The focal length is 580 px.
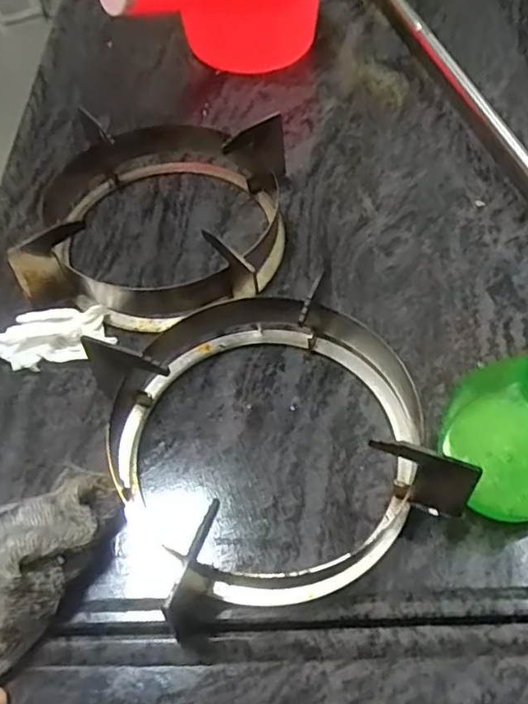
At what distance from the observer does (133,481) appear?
384 mm

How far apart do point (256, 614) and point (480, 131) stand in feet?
1.602

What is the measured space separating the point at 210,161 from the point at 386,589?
411mm

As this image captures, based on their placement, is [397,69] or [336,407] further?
[397,69]

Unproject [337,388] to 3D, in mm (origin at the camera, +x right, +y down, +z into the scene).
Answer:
(54, 27, 426)

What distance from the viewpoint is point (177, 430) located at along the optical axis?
1.353 feet

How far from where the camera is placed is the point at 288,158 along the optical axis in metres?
0.577

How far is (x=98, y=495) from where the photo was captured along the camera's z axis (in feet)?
1.165

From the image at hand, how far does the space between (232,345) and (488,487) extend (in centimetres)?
20.5

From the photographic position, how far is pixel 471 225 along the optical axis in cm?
51.0

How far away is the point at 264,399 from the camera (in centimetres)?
42.4

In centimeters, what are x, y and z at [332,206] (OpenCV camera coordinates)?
(6.3, -13.2, 53.1)

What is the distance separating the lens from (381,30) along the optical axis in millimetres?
694

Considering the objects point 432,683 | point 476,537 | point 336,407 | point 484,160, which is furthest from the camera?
point 484,160

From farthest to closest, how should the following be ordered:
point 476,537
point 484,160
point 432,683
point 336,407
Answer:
point 484,160, point 336,407, point 476,537, point 432,683

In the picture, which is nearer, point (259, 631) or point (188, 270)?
point (259, 631)

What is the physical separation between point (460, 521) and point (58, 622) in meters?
0.250

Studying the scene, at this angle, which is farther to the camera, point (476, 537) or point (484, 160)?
point (484, 160)

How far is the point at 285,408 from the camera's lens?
41.8 cm

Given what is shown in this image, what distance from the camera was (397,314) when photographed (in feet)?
1.523

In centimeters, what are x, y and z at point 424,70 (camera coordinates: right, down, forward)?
(17.3, -30.3, 62.8)

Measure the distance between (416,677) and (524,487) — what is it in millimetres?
127

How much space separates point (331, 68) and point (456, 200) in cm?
23.6
